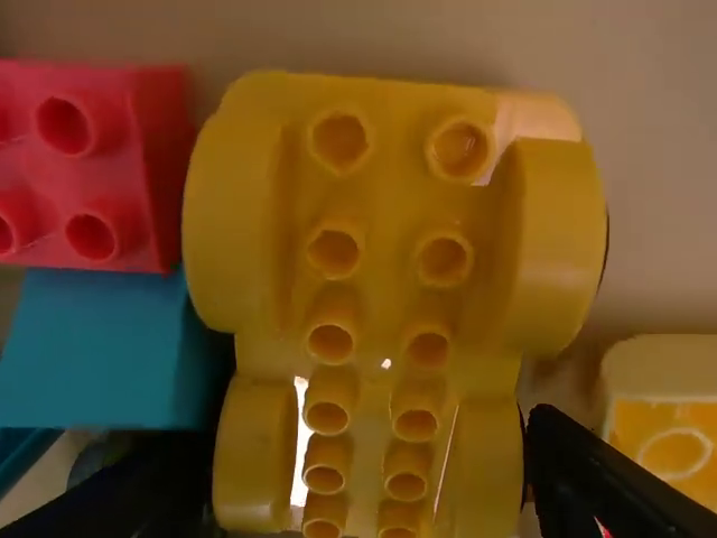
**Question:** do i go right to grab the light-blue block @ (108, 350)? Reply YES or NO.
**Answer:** NO

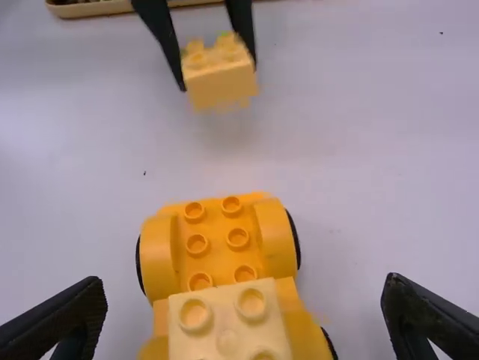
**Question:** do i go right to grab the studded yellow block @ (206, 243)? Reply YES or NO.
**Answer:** NO

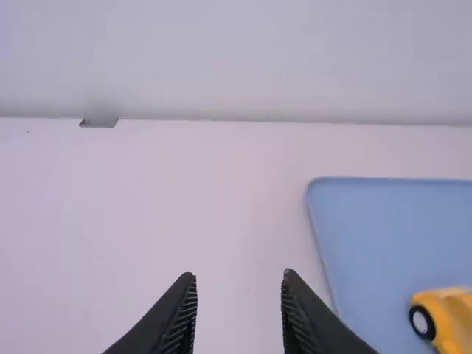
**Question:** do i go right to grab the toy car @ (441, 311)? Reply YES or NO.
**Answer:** YES

